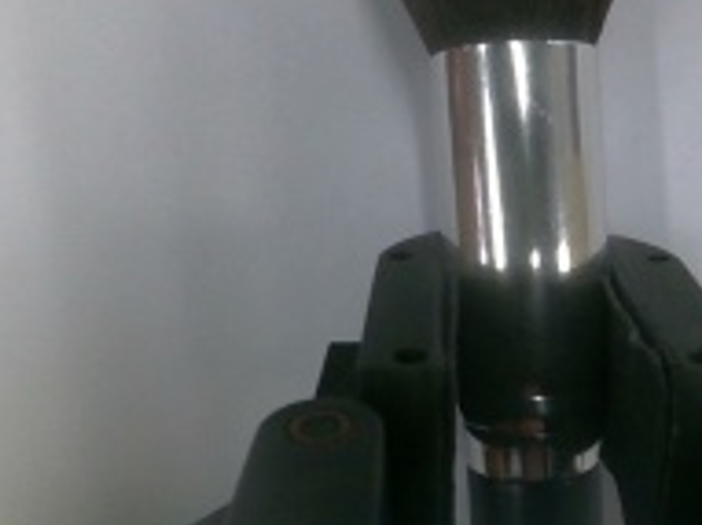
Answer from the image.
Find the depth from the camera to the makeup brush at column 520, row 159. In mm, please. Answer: Looks like 81 mm.
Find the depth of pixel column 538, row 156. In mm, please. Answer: Looks like 80 mm.
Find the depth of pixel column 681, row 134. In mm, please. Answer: Looks like 103 mm.
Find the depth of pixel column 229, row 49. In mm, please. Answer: Looks like 115 mm.
